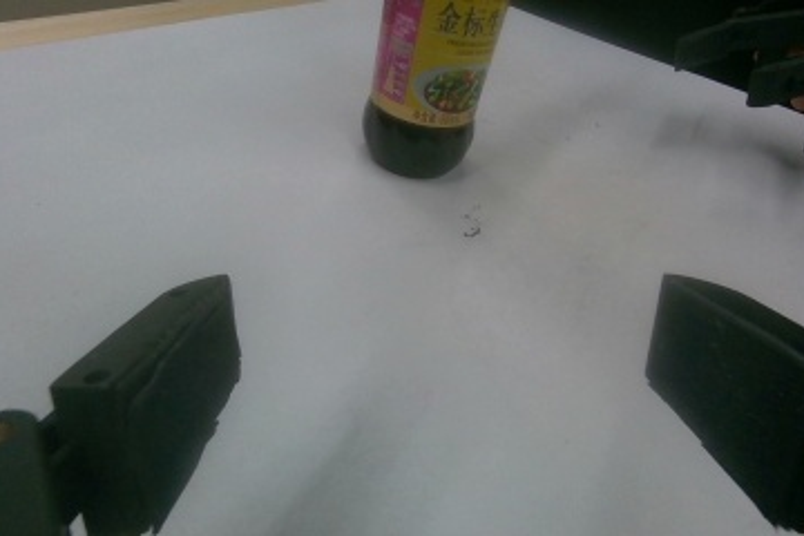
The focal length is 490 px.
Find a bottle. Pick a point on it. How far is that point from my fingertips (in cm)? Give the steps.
Where the fingertips would meet: pixel (436, 300), depth ≈ 11.4 cm
Bottle: pixel (438, 34), depth ≈ 22.5 cm
Forward = object depth - fingertip depth = 22.5 - 11.4 = 11.1 cm
Right of the fingertips ≈ 1.1 cm
Down from the fingertips ≈ -11.6 cm
Total distance = sqrt(forward^2 + right^2 + down^2) = sqrt(11.1^2 + 1.1^2 + (-11.6)^2) = 16.1 cm
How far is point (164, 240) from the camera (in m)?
0.214
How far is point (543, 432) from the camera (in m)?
0.177
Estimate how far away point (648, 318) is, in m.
0.232
